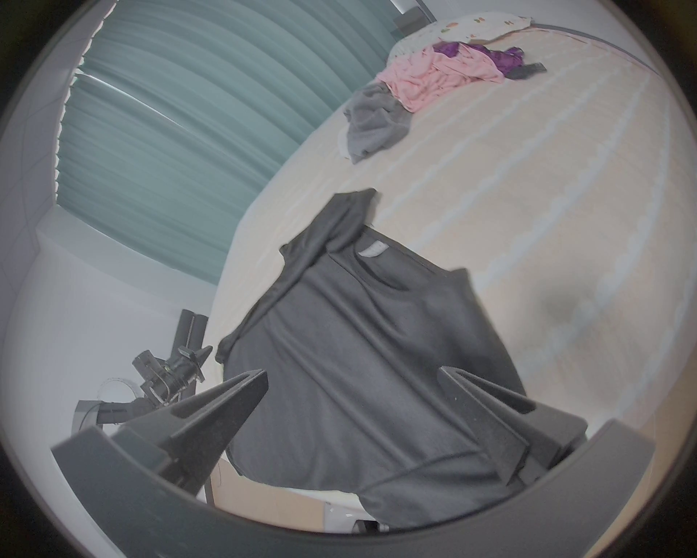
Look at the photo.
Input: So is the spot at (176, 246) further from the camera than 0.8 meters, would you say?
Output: yes
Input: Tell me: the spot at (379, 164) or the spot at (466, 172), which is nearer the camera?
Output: the spot at (466, 172)
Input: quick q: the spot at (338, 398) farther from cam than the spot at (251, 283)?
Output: no
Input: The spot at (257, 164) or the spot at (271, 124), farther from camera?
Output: the spot at (257, 164)
